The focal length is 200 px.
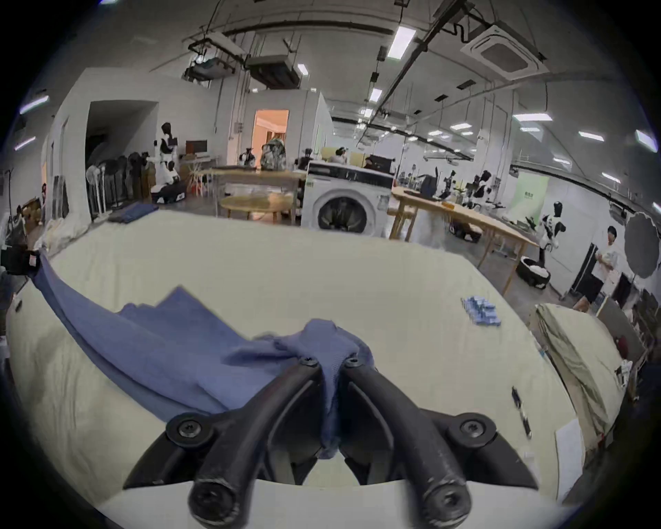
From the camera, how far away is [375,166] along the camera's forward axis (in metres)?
6.874

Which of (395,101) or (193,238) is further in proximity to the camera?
(395,101)

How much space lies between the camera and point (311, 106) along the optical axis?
4726 millimetres

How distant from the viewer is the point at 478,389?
0.272 m

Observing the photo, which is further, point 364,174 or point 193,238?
point 364,174

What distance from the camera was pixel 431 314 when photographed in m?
0.470

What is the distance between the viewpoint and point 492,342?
0.390 m

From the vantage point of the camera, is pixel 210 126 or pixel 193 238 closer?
pixel 193 238

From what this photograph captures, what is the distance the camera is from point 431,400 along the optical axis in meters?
0.262

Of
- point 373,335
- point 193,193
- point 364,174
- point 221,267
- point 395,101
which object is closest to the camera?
point 373,335

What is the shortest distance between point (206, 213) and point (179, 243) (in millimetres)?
2442

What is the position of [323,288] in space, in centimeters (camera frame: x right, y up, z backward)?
(-1.9, -6.1, -50.6)

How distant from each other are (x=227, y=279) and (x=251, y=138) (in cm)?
667.2

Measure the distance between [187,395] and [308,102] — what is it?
22.433ft

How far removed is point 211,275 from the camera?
467 mm

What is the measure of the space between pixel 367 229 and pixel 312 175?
22.03 inches

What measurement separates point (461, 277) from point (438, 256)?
16.8cm

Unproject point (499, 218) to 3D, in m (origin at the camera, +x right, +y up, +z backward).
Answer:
(3.715, 1.023, -3.185)

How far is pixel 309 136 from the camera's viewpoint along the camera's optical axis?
17.096 ft

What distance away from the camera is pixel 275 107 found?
469.9cm

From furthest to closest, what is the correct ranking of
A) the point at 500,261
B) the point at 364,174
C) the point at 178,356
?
the point at 500,261 → the point at 364,174 → the point at 178,356

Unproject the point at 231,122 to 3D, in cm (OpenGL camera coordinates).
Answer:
(-295.2, 421.7, -433.4)

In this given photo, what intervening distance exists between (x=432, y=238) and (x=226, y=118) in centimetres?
636.4
